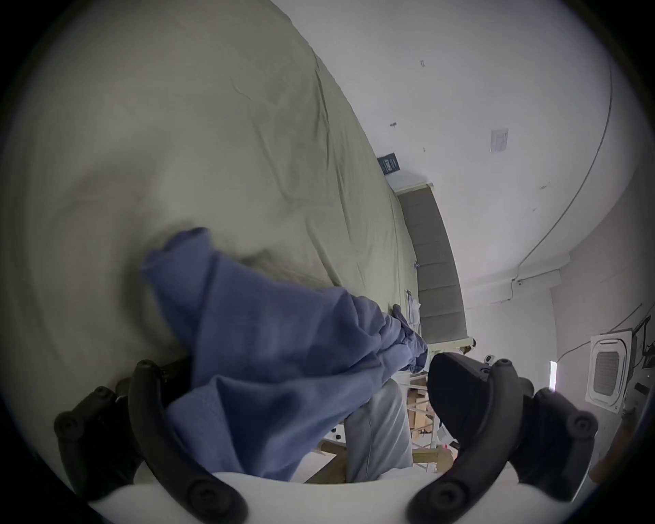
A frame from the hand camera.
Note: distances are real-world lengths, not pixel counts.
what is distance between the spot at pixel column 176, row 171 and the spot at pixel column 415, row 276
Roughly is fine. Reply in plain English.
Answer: Roughly 1.18 metres.
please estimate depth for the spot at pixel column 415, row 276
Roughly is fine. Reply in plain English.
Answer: It's about 1.08 metres away.
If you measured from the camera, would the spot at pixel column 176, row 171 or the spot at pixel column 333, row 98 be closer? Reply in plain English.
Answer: That's the spot at pixel column 176, row 171.
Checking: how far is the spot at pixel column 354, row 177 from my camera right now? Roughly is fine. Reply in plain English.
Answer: Roughly 0.40 metres from the viewpoint.
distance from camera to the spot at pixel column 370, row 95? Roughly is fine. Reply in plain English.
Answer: I'd say 0.77 metres.
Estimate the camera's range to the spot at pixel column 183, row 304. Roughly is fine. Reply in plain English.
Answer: I'd estimate 0.07 metres.
